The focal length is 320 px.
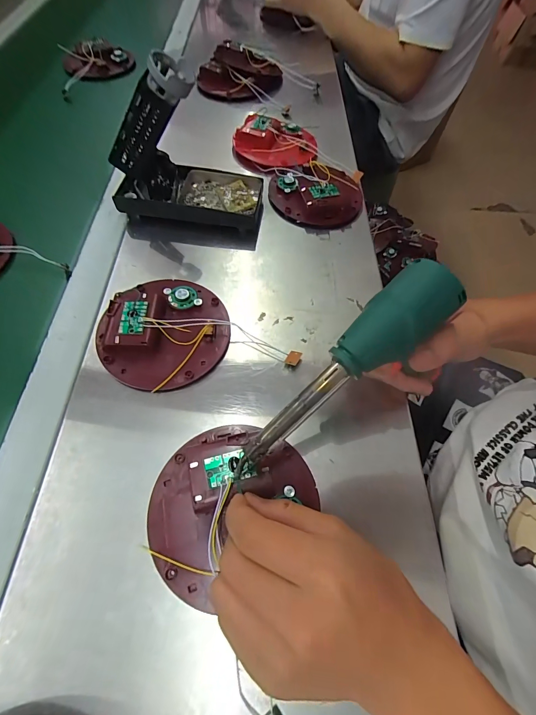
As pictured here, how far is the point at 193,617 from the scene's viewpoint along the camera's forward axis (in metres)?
0.204

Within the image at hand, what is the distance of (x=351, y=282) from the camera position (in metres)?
0.346

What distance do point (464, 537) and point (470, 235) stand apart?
1863 millimetres

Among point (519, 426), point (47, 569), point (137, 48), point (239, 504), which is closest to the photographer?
point (239, 504)

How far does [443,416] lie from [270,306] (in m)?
0.281

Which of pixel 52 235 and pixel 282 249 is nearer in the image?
pixel 282 249

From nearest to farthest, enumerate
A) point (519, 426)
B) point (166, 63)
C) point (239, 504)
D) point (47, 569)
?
1. point (239, 504)
2. point (47, 569)
3. point (166, 63)
4. point (519, 426)

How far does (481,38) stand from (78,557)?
1162mm

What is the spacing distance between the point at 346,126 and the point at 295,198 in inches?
24.93

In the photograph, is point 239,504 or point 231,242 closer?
point 239,504

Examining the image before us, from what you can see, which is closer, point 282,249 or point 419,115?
point 282,249

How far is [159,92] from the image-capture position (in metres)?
0.286

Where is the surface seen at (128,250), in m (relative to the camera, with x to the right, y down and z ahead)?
(-0.194, -0.150, 0.444)

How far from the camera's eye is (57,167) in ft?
2.663

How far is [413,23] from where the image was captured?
592mm

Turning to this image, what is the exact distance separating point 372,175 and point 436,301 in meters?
0.878

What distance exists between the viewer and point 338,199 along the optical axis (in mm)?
389

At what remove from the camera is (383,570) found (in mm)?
182

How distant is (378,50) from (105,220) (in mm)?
697

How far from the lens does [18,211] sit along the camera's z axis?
86.7cm

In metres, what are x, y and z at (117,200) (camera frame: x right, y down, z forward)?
(-0.171, -0.179, 0.362)

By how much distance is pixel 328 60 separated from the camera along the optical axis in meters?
0.739

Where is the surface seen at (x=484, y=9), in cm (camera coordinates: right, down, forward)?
(44.6, -71.5, 65.4)
